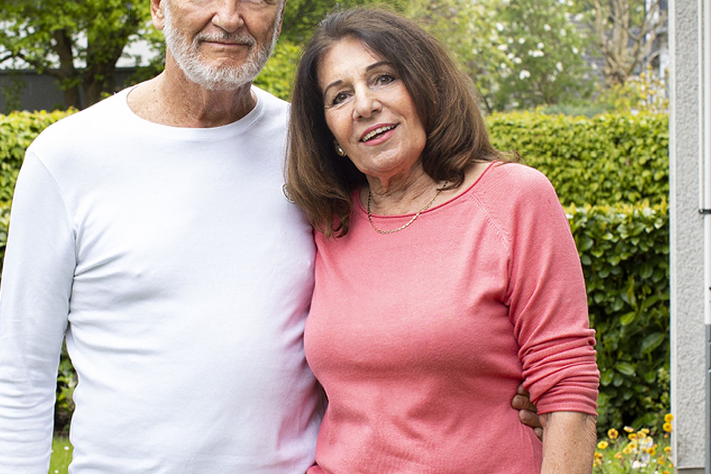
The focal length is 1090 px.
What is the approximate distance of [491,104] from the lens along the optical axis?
2729cm

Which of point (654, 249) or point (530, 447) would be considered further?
point (654, 249)

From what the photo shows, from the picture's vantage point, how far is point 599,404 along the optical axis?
717 cm

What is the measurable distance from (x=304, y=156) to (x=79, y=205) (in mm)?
438

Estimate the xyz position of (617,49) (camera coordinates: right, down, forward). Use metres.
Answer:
(5.12, -3.66, 21.71)

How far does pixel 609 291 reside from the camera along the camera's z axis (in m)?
7.33

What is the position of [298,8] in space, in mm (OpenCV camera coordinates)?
(-904, -3595, 17194)

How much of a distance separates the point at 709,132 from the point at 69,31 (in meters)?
13.8

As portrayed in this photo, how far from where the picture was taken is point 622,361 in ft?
23.9

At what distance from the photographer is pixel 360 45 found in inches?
80.1

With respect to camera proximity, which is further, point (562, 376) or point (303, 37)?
point (303, 37)

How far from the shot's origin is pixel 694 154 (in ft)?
17.1

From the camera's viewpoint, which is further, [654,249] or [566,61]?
[566,61]

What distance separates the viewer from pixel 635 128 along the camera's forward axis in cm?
1008

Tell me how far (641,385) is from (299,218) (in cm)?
560

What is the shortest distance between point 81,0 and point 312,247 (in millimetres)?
15171

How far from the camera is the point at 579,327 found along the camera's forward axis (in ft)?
5.99

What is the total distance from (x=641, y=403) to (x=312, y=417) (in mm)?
5656

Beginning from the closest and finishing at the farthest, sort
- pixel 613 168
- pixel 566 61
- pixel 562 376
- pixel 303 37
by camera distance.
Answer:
pixel 562 376 < pixel 613 168 < pixel 303 37 < pixel 566 61

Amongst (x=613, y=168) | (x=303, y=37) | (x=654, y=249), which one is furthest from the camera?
(x=303, y=37)

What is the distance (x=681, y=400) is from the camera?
16.6 feet

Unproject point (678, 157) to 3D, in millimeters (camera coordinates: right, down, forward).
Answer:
(1518, -376, 5236)

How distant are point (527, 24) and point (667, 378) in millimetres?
23253
